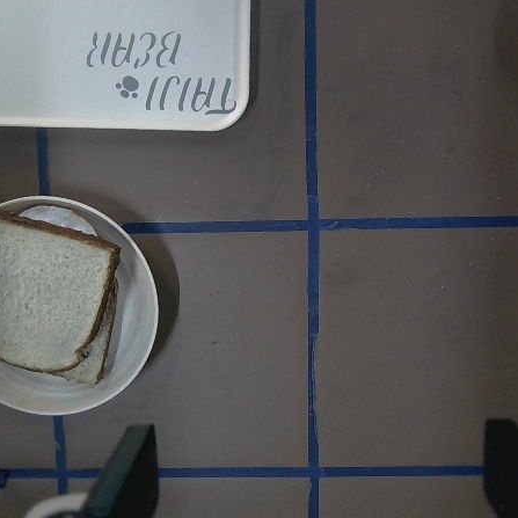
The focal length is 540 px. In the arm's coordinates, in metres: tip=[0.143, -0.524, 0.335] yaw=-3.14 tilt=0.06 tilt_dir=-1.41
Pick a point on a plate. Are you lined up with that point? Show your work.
Plate: at (28, 391)
Going straight down, the gripper lands at: (295, 284)
Error right in the image ≈ -0.250 m
Error up in the image ≈ -0.095 m
Image right, in the arm's axes = (cos(yaw), sin(yaw)) = (cos(-3.14), sin(-3.14)) = (-1.000, -0.002)
Image up, in the arm's axes = (-sin(yaw), cos(yaw)) = (0.002, -1.000)
Move = error right * image right + error up * image up = -0.250 * (-1.000, -0.002) + (-0.095) * (0.002, -1.000) = (0.250, 0.096) m
Target = tip + move = (0.143, -0.524) + (0.250, 0.096) = (0.393, -0.428) m
Distance to move = sqrt(0.250^2 + 0.096^2) = 0.268 m
Lined up (within 0.02 m)? 0.268 >= 0.02, so no
